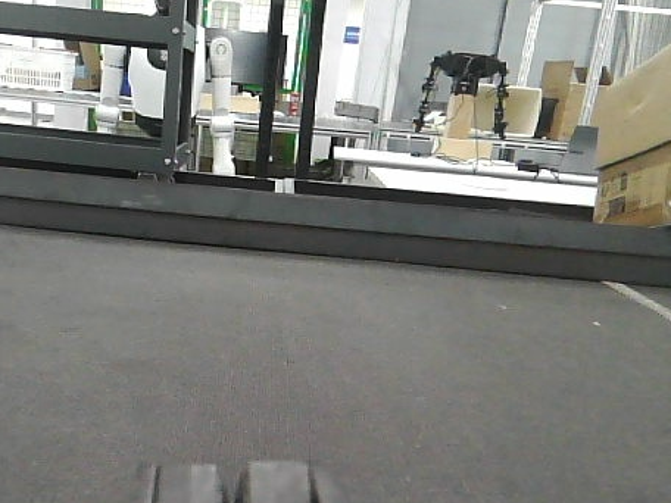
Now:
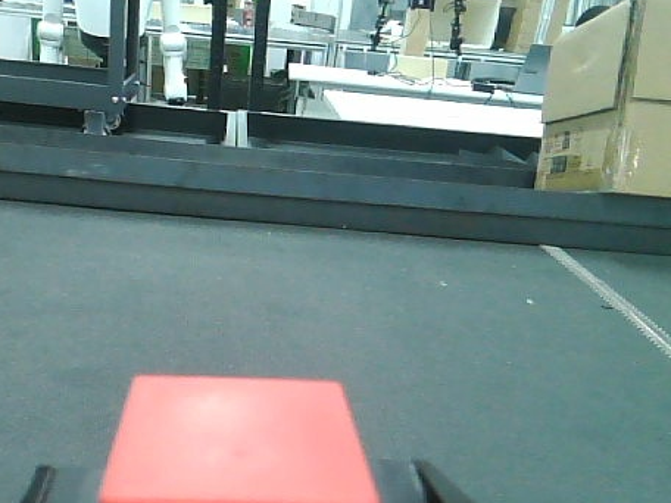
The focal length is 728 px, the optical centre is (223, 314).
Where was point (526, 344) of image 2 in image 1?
[597, 358]
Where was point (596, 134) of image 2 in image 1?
[656, 170]
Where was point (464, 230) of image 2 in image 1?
[521, 264]
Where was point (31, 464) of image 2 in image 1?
[81, 433]
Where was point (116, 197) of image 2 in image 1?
[168, 229]
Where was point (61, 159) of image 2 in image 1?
[115, 191]
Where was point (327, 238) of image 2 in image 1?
[379, 269]
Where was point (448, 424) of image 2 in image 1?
[519, 419]
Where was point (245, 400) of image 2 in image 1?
moved
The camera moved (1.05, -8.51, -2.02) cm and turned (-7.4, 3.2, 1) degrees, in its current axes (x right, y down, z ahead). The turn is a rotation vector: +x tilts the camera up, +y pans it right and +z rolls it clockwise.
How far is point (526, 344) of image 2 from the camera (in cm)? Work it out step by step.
In image 1: (597, 358)
Lens distortion: small
With the camera's turn undone = (597, 358) rotated by (7.4, -3.2, -1) degrees = (547, 258)
Disparity in y = 258 - 344 = -86 px
Pixels from centre = 258 - 314 = -56 px
Depth = (focal length × move down - pixels from centre × move ahead) / disparity = (728 × (-8.51) - (-56) × (-2.02)) / (-86) = (-6195.28 - 113.12) / (-86) = -6308.4 / (-86) = 73.4 cm
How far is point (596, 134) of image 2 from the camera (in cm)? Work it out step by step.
In image 1: (656, 170)
Lens distortion: small
With the camera's turn undone = (656, 170) rotated by (7.4, -3.2, -1) degrees = (613, 68)
Disparity in y = 68 - 134 = -66 px
Pixels from centre = 68 - 314 = -246 px
Depth = (focal length × move down - pixels from centre × move ahead) / disparity = (728 × (-8.51) - (-246) × (-2.02)) / (-66) = (-6195.28 - 496.92) / (-66) = -6692.2 / (-66) = 101.4 cm
